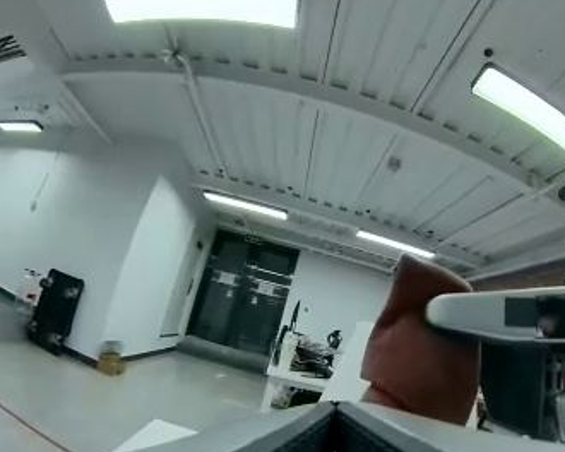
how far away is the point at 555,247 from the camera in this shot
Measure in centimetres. 210.2 cm.
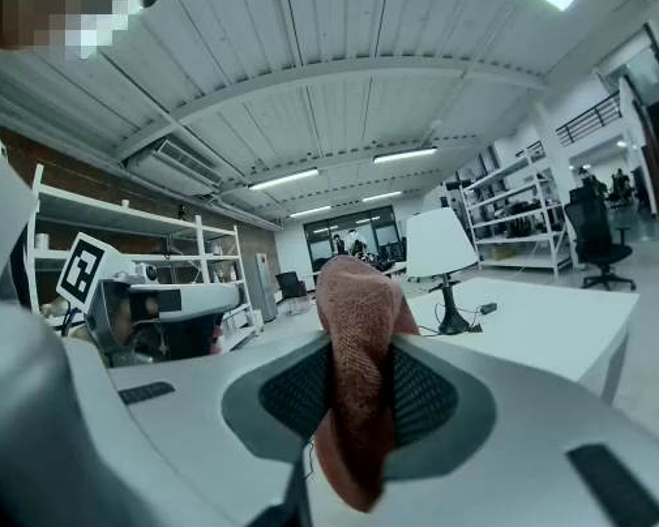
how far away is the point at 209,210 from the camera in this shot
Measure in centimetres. 384.2 cm.
